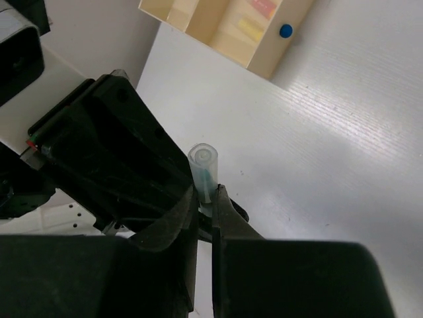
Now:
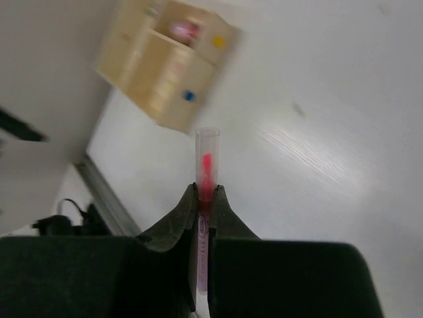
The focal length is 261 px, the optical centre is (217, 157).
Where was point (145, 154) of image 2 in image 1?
[211, 110]
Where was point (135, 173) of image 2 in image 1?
[199, 132]
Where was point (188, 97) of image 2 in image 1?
[282, 33]
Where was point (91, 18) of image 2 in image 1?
out of view
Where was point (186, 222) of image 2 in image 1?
on the gripper
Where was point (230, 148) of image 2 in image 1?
[345, 97]
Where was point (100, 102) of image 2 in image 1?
[141, 51]
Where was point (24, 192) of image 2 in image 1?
hidden
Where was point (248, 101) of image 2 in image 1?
[375, 32]
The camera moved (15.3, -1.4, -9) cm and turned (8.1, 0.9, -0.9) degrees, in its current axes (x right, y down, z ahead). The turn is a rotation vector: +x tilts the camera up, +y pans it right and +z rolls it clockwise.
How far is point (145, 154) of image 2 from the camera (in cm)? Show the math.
Match in image 1: (211, 110)
Lens distortion: small
Corrected for the turn = (211, 110) rotated by (-8.1, -0.9, 0.9) degrees = (207, 147)
Disparity in x = 207 − 145 = 62 px
Pixels from centre = 207 − 217 = -10 px
Depth = (focal length × move right − pixels from centre × move ahead) ÷ disparity = (261 × 15.3 − (-10) × (-9)) ÷ 62 = (3993.3 − 90) ÷ 62 = 3903.3 ÷ 62 = 63.0 cm
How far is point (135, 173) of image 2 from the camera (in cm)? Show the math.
Match in image 1: (199, 132)
Lens distortion: small
Corrected for the turn = (199, 132) rotated by (-8.1, -0.9, 0.9) degrees = (195, 169)
Disparity in x = 195 − 135 = 60 px
Pixels from centre = 195 − 217 = -22 px
Depth = (focal length × move right − pixels from centre × move ahead) ÷ disparity = (261 × 15.3 − (-22) × (-9)) ÷ 60 = (3993.3 − 198) ÷ 60 = 3795.3 ÷ 60 = 63.3 cm
